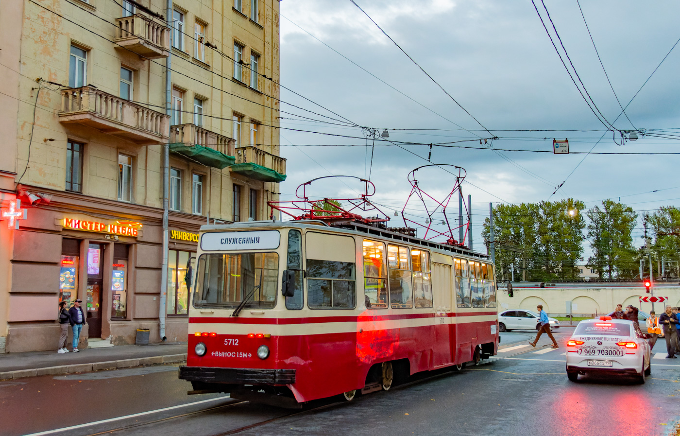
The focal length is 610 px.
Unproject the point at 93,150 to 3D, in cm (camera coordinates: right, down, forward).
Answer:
(-825, -224, 2039)

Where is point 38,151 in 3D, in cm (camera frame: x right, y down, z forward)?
(-919, -201, 1858)

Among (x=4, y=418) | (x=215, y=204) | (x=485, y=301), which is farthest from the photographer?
(x=215, y=204)

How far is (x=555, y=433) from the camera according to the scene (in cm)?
816

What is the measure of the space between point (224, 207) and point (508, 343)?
1394 cm

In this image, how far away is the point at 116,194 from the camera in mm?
21266

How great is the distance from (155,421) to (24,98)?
13.5 m

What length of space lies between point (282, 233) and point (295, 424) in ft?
9.01

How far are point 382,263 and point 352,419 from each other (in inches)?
129

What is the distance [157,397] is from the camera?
1101 cm

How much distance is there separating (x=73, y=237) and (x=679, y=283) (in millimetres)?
62013

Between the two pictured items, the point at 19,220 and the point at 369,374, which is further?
the point at 19,220

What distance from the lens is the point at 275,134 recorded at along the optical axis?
31.0 metres

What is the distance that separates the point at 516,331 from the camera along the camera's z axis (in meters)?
39.3

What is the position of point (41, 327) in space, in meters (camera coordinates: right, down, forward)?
(-9.03, 3.32, 18.41)

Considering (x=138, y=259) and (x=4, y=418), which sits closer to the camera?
(x=4, y=418)

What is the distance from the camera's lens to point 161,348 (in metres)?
20.5

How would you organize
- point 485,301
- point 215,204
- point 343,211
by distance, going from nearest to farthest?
1. point 343,211
2. point 485,301
3. point 215,204

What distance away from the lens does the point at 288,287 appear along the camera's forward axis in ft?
28.5

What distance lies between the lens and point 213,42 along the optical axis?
2666 centimetres

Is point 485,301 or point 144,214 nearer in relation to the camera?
point 485,301

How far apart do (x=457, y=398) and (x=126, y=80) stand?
1721 centimetres

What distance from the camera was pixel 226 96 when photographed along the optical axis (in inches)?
1074
